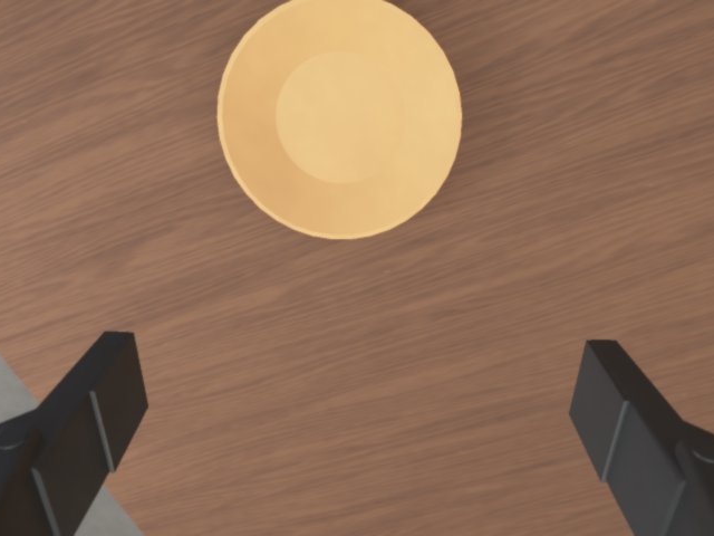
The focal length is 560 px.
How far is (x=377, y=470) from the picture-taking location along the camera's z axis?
505mm

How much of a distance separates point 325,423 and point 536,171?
270 mm

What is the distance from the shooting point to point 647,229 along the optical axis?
39.4cm

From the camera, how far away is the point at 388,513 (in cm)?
52.9

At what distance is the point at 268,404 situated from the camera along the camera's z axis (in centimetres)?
47.5

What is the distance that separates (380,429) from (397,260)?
162 mm

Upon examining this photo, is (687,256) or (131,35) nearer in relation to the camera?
(131,35)

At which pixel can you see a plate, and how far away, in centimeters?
(339, 116), 36.1 centimeters

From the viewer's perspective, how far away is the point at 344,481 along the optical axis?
1.683ft

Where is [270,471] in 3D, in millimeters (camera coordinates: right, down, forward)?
(-79, 186, 510)

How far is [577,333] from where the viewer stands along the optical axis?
434 mm

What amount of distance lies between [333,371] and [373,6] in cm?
27.3

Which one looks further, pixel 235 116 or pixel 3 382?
pixel 3 382

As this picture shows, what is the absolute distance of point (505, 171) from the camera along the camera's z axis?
37.8 cm

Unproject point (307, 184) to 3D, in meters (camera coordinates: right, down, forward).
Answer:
(-0.034, -0.056, 0.379)

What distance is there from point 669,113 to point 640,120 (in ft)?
0.06

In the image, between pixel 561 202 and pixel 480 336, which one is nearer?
pixel 561 202

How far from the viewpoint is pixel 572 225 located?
39.4cm
